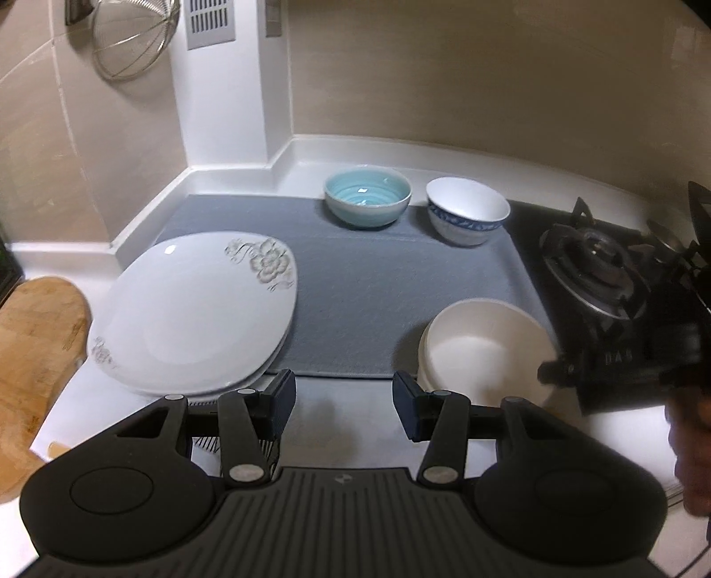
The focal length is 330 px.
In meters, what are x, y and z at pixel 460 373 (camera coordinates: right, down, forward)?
(0.099, 0.069, 0.276)

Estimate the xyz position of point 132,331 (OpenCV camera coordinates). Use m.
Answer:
(-0.215, 0.036, 0.280)

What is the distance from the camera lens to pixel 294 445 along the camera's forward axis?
24.4 cm

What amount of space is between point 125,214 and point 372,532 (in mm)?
456

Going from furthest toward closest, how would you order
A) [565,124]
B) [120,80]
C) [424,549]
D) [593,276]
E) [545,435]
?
[565,124] > [593,276] > [120,80] > [545,435] > [424,549]

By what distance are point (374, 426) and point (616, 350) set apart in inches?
7.60

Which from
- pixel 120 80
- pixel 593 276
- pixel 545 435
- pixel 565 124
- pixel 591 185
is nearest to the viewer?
pixel 545 435

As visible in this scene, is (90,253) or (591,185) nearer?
(90,253)

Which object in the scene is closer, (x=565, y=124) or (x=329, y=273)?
(x=329, y=273)

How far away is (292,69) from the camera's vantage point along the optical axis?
0.497m

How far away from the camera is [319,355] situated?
1.007ft

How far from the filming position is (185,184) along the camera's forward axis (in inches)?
18.81

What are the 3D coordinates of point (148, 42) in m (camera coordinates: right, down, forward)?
(-0.238, -0.301, 0.255)

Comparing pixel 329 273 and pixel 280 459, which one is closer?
pixel 280 459

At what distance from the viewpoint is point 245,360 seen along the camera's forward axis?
26.1cm

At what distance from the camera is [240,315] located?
1.030 feet

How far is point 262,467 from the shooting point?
62 mm

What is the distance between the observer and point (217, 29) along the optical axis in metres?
0.332

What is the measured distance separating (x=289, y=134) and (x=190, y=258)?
34.3 cm

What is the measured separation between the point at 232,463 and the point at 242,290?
288 millimetres

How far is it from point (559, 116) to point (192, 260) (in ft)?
2.259

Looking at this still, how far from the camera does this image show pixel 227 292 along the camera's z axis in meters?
0.333

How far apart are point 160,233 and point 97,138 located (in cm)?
17.9
